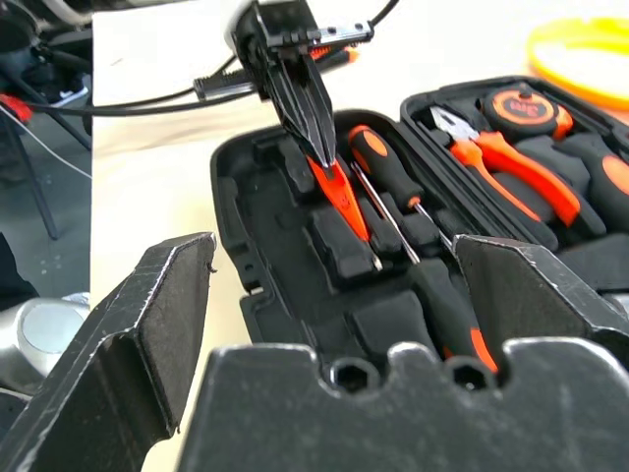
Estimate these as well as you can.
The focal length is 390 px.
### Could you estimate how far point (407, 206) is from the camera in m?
0.244 m

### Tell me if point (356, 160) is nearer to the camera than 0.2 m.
no

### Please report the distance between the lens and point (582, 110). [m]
0.295 m

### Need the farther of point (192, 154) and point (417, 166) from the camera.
point (192, 154)

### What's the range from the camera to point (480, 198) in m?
0.234 m

